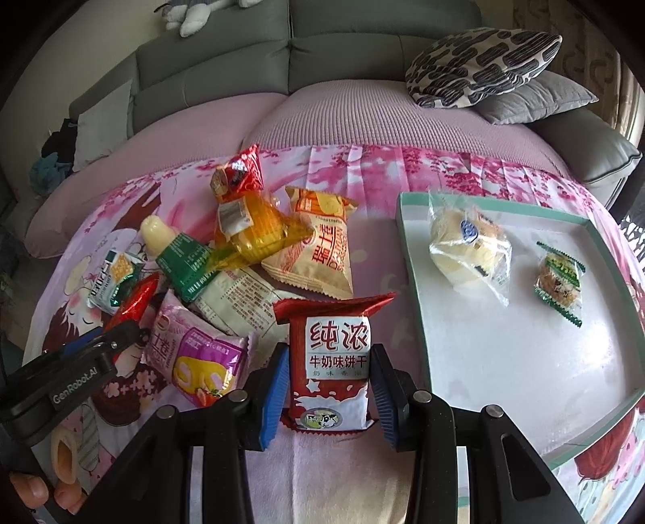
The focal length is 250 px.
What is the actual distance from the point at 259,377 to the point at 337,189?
215 millimetres

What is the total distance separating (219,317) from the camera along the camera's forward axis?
163 mm

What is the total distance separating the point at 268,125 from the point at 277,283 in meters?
0.408

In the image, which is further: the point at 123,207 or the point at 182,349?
the point at 123,207

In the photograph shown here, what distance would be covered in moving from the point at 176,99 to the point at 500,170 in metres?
1.093

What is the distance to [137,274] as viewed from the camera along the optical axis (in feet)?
0.651

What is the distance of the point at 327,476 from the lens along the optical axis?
0.376 feet

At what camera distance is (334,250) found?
0.554ft

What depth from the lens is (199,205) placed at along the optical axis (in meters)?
0.261

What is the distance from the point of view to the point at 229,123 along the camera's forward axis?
0.481m

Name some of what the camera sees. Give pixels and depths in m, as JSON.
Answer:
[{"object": "milk biscuit packet", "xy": [333, 363], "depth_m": 0.112}]

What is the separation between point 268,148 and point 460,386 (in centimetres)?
41.8

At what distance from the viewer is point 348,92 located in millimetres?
474

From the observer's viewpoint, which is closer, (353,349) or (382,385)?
(382,385)

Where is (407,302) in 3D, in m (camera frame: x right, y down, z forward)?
(0.059, 0.013, 0.174)

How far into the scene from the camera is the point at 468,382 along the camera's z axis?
135 mm

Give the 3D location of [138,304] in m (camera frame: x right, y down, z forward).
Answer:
(-0.158, 0.017, 0.164)

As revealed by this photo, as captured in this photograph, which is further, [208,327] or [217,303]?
[217,303]
